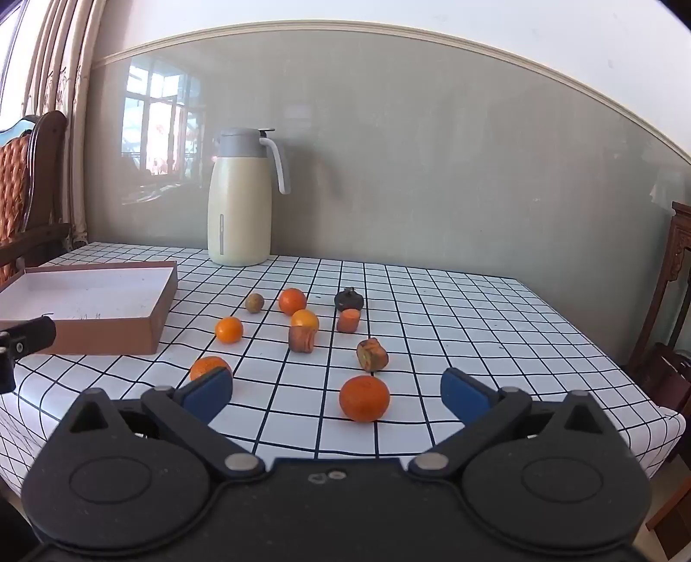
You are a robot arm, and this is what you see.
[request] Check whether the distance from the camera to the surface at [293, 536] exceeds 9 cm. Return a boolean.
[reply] false
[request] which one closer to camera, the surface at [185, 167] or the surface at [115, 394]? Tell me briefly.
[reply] The surface at [115, 394], I think.
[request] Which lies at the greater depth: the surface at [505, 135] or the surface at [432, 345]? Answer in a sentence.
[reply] It's the surface at [505, 135].
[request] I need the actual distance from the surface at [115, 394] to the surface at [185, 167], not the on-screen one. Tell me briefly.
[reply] About 63.0 cm.
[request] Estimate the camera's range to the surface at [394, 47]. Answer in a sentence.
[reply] It's roughly 57.5 cm from the lens.
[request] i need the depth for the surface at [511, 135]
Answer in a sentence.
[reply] It's about 62.8 cm away.
